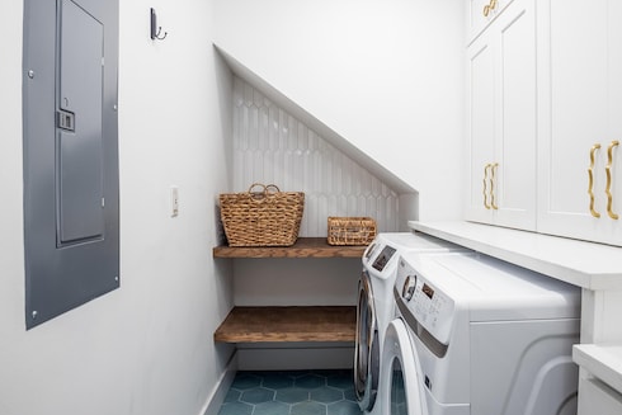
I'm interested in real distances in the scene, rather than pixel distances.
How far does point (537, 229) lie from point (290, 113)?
155 cm

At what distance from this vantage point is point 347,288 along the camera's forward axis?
8.03 ft

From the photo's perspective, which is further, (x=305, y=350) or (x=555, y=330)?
(x=305, y=350)

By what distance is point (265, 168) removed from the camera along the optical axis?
7.90ft

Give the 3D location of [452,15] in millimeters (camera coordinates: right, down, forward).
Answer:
(751, -1015, 1947)

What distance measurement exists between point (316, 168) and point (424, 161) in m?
0.71

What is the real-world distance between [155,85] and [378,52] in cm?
118

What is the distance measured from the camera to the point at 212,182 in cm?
196

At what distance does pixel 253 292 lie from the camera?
8.11 ft

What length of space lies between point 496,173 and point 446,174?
1.23 ft

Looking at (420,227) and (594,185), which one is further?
(420,227)

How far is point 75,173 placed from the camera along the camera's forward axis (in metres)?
0.83

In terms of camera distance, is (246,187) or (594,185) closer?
(594,185)

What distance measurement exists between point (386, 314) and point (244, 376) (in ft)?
4.58

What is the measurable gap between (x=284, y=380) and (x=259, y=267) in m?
0.69

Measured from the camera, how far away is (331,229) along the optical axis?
6.79ft

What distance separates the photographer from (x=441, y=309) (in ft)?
2.83

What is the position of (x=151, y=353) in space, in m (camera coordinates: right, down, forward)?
(-0.51, 0.47, 1.26)

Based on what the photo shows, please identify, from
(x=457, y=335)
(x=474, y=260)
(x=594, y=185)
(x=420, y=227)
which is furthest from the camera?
(x=420, y=227)

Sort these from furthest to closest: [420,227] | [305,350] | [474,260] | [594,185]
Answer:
[305,350] > [420,227] > [474,260] > [594,185]

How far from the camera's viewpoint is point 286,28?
1.95 m

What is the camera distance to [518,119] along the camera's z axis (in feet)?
4.74

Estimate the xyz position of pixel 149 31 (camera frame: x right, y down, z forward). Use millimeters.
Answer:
(-515, -566, 1222)
